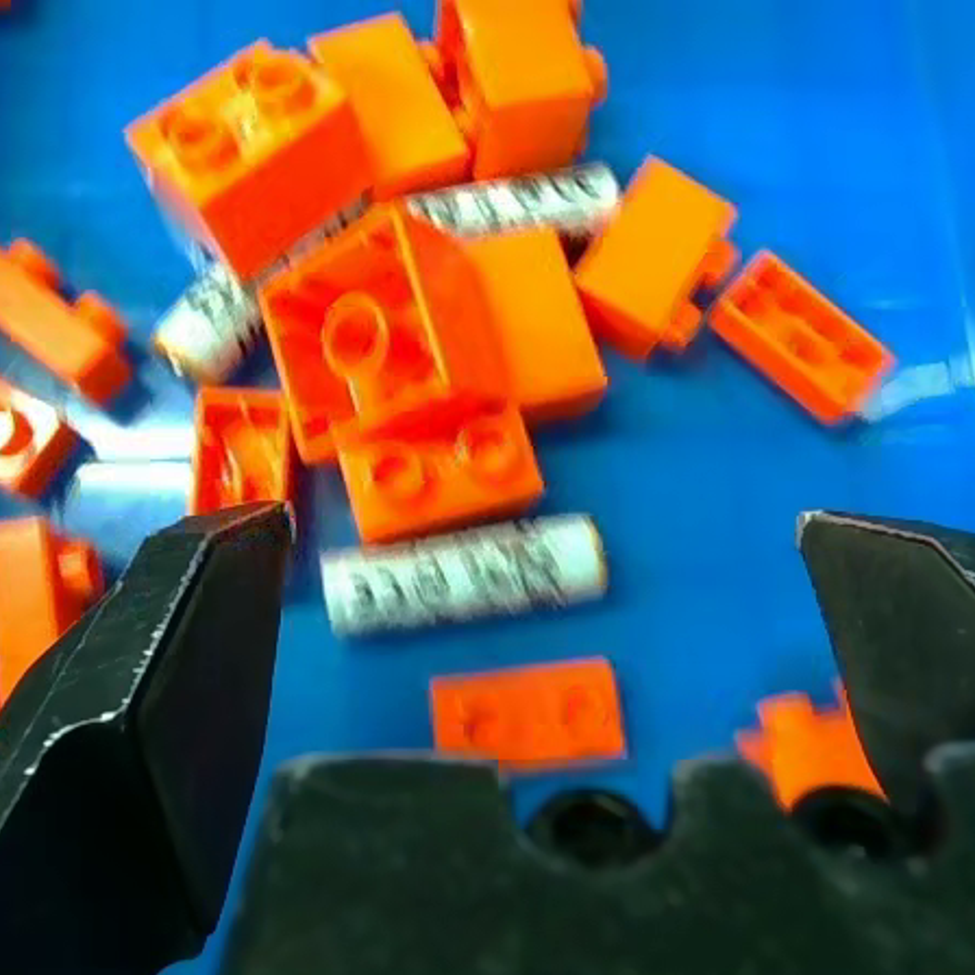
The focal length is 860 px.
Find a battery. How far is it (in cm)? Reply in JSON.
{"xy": [534, 564], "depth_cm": 13.9}
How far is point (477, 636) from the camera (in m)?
0.146
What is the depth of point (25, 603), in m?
0.126
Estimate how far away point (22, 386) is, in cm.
14.7
